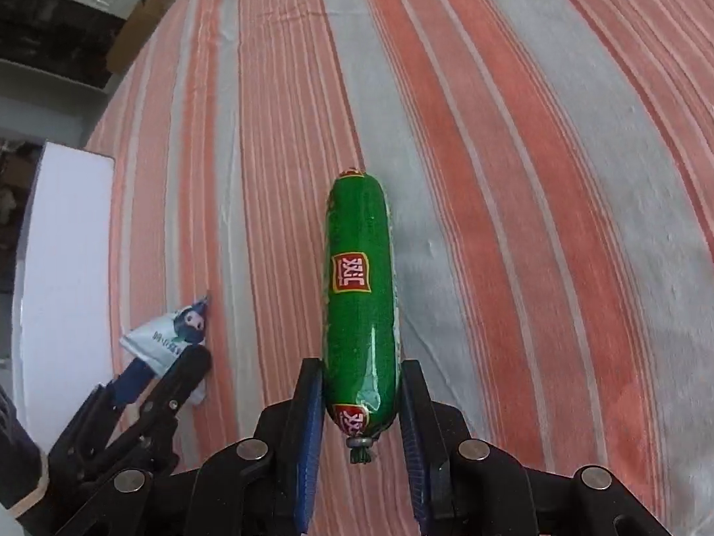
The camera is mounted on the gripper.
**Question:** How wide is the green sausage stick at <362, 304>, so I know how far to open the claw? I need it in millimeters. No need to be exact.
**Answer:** About 20 millimetres

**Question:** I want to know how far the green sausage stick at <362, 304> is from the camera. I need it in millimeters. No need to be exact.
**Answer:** About 114 millimetres

